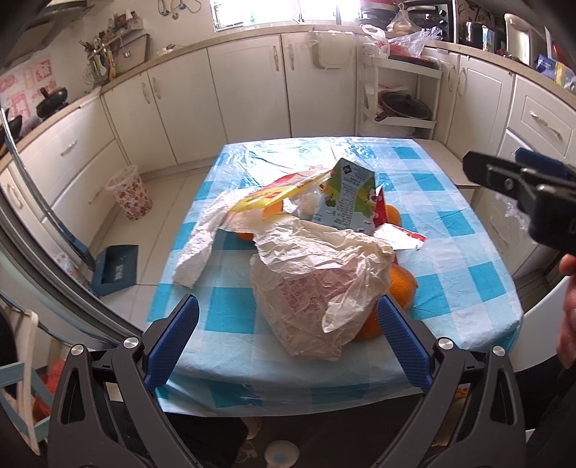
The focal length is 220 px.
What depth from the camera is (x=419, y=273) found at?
0.772ft

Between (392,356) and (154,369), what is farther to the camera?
(392,356)

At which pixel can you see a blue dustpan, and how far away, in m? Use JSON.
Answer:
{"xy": [115, 268], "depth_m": 0.802}

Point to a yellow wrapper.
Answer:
(263,198)

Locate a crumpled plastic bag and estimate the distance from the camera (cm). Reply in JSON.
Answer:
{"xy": [317, 288], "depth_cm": 16.2}

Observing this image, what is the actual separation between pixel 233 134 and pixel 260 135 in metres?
0.157

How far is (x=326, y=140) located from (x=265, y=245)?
1.274 feet

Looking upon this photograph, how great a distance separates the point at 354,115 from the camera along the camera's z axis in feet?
3.477

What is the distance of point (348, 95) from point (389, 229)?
41.73 inches

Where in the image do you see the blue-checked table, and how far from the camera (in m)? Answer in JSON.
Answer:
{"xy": [450, 252], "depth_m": 0.246}

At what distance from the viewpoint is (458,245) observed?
0.251 meters

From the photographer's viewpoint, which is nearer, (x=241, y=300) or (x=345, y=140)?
(x=241, y=300)

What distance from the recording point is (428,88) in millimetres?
776

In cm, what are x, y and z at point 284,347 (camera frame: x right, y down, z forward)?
(-0.2, 11.0, 19.5)

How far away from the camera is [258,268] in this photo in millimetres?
192

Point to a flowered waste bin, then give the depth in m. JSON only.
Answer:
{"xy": [130, 193], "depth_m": 0.937}

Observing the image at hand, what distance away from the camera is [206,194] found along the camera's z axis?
0.379 metres

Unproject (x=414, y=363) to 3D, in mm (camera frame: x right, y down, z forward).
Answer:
(49, 50, 65)

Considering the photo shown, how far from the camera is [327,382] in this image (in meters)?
0.167

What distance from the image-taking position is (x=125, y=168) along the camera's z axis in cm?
98.2

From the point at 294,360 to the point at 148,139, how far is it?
4.706 ft

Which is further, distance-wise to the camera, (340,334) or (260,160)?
(260,160)
